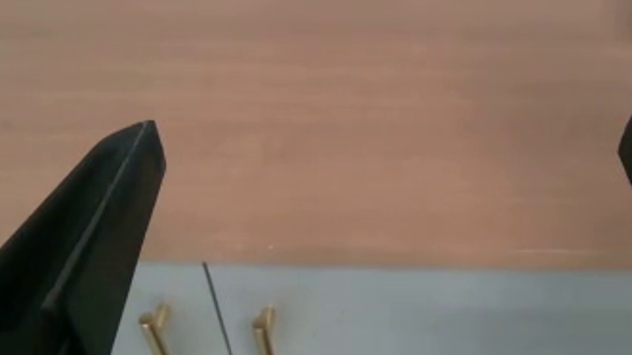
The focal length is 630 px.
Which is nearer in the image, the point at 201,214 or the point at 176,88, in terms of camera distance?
the point at 201,214

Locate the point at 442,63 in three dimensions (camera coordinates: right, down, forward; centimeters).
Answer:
(11.0, -9.9, 52.7)

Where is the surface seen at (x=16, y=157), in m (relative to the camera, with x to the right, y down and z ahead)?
(-0.220, -0.015, 0.468)

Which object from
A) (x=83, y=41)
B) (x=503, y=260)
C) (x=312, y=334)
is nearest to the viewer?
(x=503, y=260)

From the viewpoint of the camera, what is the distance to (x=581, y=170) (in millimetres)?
427

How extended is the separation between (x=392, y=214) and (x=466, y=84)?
0.158 meters

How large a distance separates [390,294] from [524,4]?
342mm

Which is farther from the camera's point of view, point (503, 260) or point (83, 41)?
point (83, 41)

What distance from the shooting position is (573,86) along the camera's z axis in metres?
0.498

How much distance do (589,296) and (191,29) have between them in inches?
16.18

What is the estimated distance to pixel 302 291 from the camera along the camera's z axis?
421mm

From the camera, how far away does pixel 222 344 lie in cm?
48.8

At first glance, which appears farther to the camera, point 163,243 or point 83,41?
point 83,41

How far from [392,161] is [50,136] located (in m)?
0.261

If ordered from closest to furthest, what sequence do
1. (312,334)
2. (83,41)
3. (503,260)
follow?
(503,260), (312,334), (83,41)

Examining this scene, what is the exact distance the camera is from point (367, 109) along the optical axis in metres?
0.487

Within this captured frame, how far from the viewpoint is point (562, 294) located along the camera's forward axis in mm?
420

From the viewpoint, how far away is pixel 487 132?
1.516 ft

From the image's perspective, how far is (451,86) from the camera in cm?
50.5

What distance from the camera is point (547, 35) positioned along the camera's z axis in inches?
21.81

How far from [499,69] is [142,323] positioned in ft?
1.140

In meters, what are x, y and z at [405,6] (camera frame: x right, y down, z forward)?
(0.089, -0.168, 0.599)

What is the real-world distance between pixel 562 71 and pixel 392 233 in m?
0.236
